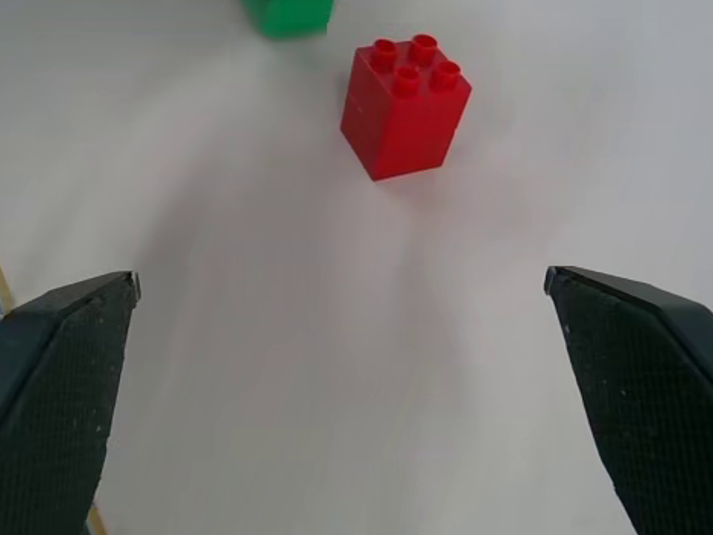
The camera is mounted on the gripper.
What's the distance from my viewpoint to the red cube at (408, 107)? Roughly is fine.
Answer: approx. 20 centimeters
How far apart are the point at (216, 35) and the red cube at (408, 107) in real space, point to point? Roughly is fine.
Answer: approx. 12 centimeters
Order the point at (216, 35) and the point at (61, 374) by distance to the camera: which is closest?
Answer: the point at (61, 374)
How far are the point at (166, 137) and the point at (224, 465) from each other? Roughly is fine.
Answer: approx. 13 centimeters
